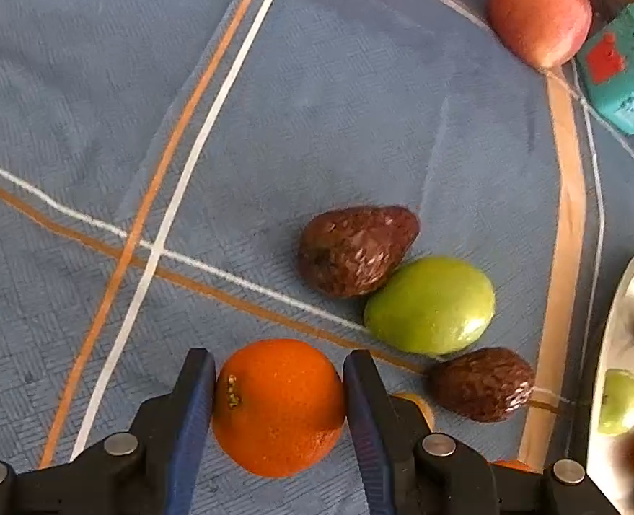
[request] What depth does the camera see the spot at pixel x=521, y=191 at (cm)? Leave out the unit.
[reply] 21.7
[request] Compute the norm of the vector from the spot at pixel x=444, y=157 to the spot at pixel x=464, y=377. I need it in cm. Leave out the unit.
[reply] 10.2
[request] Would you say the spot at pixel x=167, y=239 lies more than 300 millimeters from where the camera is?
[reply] No
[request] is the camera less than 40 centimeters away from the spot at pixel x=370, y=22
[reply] Yes
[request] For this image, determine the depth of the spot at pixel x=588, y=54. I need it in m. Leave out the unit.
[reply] 0.291
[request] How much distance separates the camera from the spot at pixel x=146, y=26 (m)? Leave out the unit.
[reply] 0.162
